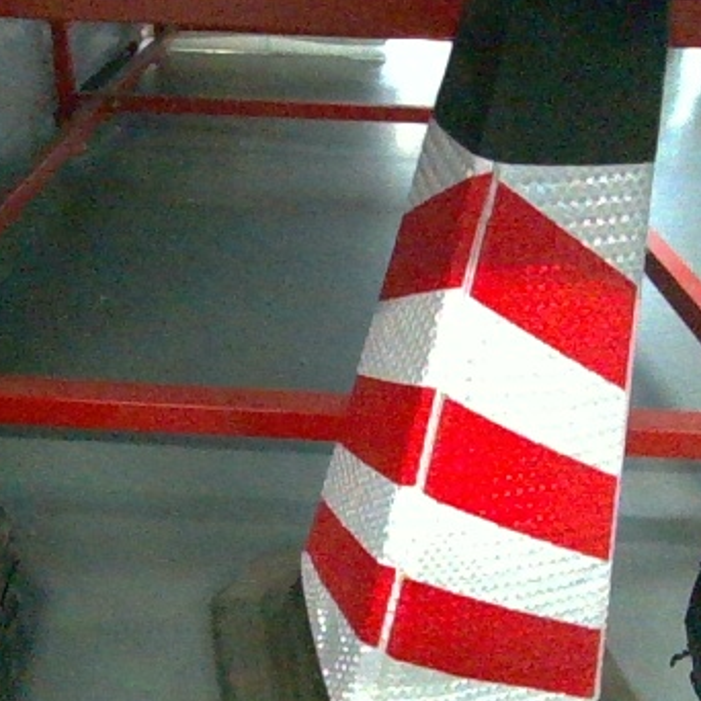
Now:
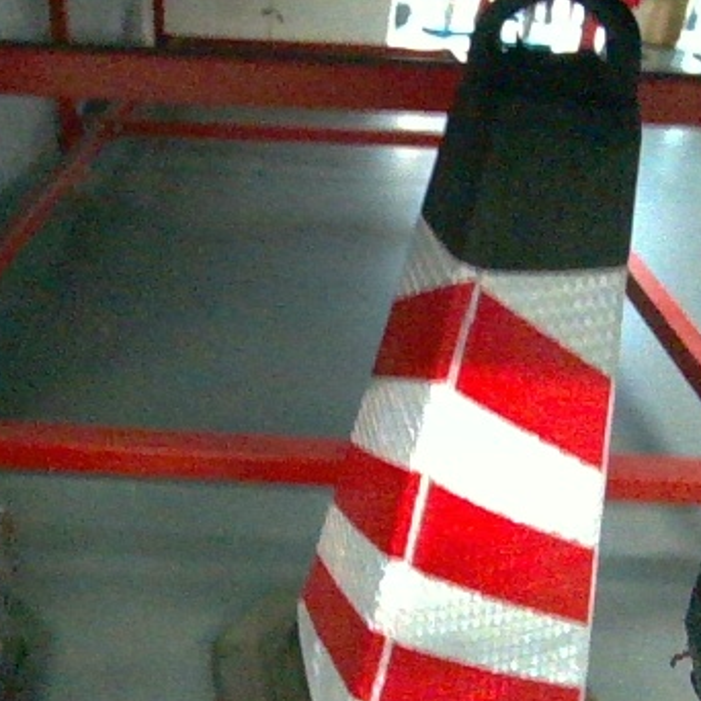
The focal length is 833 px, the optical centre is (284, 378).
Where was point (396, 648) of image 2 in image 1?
[407, 582]
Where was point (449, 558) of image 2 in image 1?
[464, 482]
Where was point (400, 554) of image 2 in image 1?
[412, 479]
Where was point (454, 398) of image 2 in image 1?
[469, 305]
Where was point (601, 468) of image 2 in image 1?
[625, 386]
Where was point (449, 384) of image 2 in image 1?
[464, 289]
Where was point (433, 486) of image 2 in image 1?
[447, 403]
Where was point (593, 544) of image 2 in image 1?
[615, 470]
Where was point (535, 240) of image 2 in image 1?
[557, 128]
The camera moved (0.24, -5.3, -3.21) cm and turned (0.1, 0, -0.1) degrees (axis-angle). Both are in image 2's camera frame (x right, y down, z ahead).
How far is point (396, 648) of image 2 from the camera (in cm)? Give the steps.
Match in image 1: (407, 582)
Lens distortion: small
Without the rotation = (407, 582) rotated by (-0.1, 0, 0.1) degrees = (407, 584)
Parallax in y = 584 − 648 = -64 px
Pixels from centre = 584 − 378 = 206 px
Depth = (focal length × move down − pixels from centre × move ahead) / parallax = (833 × (-5.3) − 206 × (-3.21)) / (-64) = (-4414.9 − (-661.26)) / (-64) = -3753.64 / (-64) = 58.7 cm
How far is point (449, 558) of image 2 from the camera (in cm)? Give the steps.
Match in image 1: (464, 482)
Lens distortion: small
Without the rotation = (464, 482) rotated by (-0.1, 0, 0.1) degrees = (464, 484)
Parallax in y = 484 − 558 = -74 px
Pixels from centre = 484 − 378 = 106 px
Depth = (focal length × move down − pixels from centre × move ahead) / parallax = (833 × (-5.3) − 106 × (-3.21)) / (-74) = (-4414.9 − (-340.26)) / (-74) = -4074.64 / (-74) = 55.1 cm
